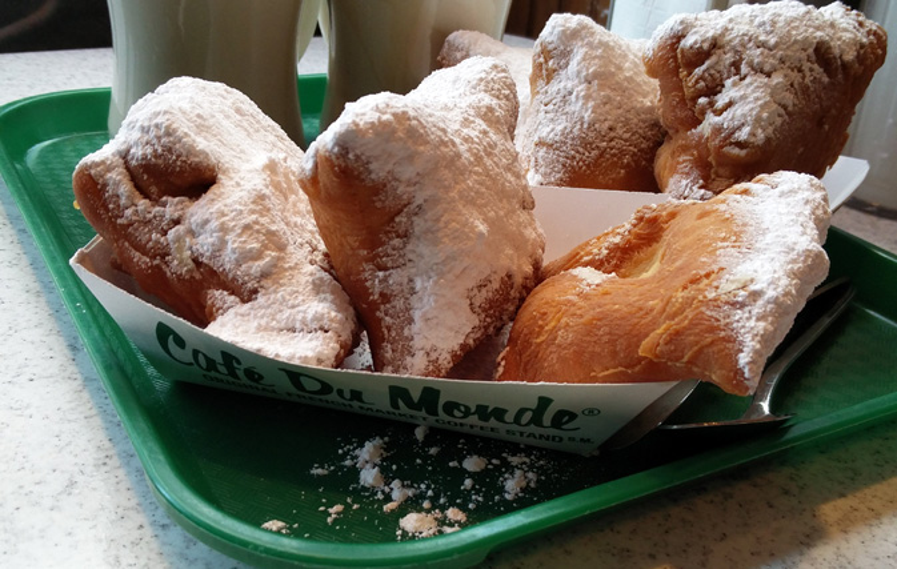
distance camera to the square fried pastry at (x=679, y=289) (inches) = 11
